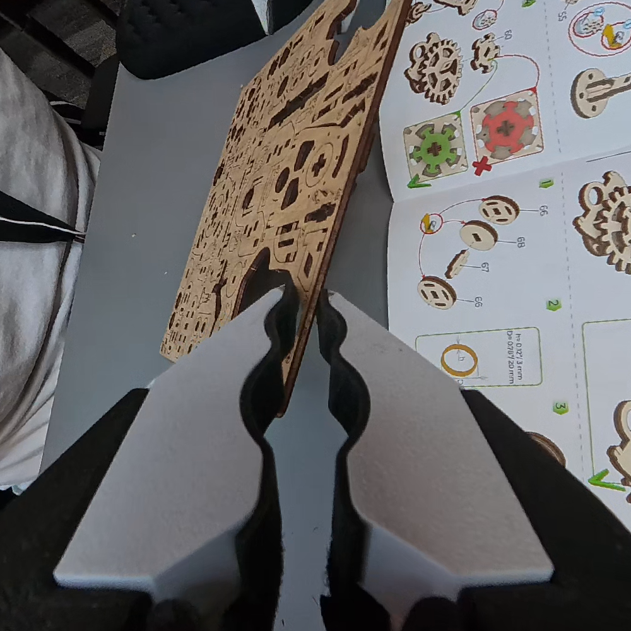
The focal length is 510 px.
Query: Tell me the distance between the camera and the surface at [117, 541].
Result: 2.6 inches
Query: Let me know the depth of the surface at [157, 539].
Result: 2.7 inches
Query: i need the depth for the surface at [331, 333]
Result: 4.7 inches
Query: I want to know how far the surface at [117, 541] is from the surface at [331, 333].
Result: 2.6 inches
